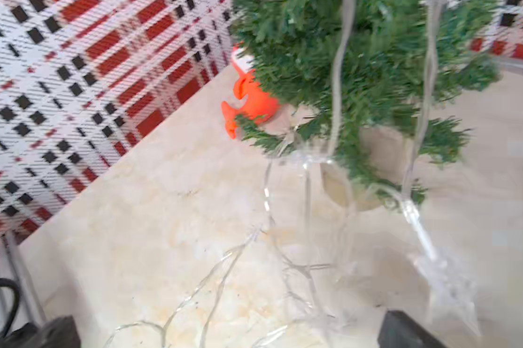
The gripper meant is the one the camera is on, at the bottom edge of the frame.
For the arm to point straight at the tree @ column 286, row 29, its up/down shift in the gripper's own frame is 6.4 cm up.
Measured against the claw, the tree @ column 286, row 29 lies right.
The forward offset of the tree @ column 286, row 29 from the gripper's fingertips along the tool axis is 21.3 cm.
